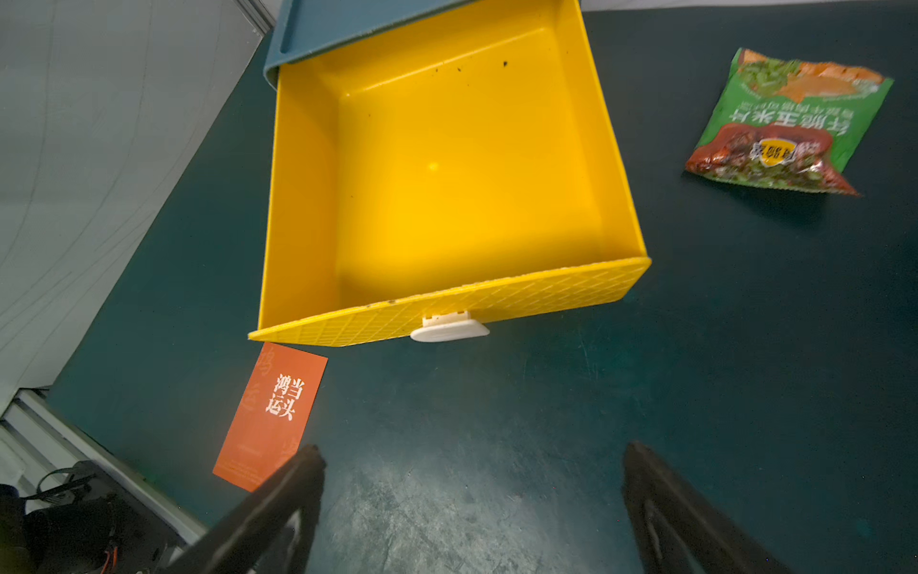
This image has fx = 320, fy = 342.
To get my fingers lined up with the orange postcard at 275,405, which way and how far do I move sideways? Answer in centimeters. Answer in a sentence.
For the fingers to line up with the orange postcard at 275,405, the hand should shift 22.3 centimeters to the left.

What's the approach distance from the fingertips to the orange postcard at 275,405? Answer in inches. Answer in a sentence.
Along the gripper's pointing direction, the orange postcard at 275,405 lies ahead of the fingertips by 8.5 inches.

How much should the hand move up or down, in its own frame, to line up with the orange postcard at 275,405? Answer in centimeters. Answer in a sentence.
The up/down offset of the orange postcard at 275,405 from the tool axis, in the end effector's frame, is 20.1 centimeters down.

